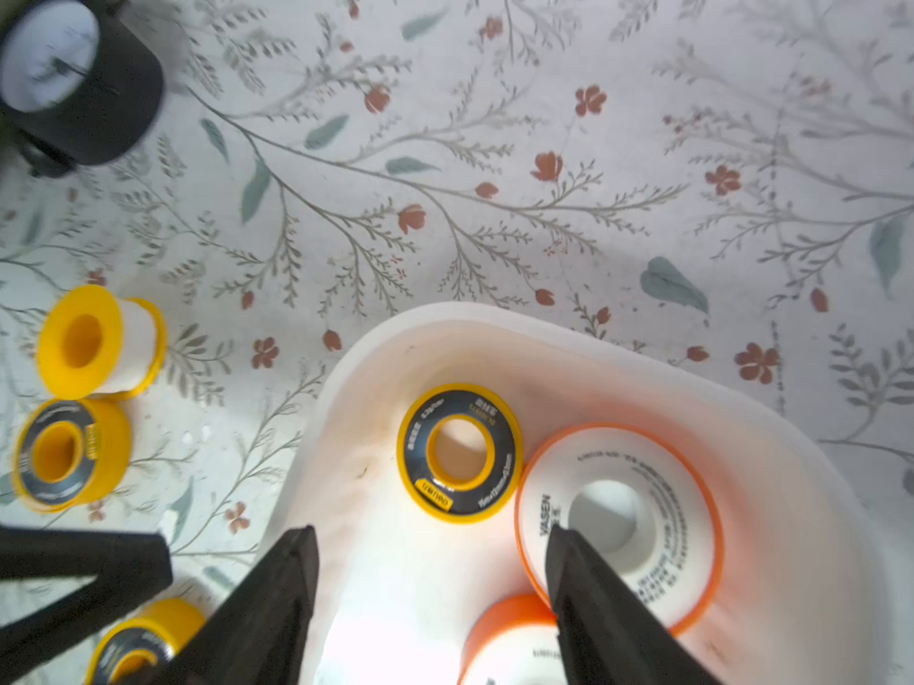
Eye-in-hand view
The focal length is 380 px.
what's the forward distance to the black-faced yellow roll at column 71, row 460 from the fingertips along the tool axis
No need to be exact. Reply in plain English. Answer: Still 90 millimetres.
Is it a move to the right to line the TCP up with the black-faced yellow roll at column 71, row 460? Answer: No
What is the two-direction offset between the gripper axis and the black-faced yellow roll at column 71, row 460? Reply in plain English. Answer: The gripper should go 192 millimetres left and 59 millimetres down.
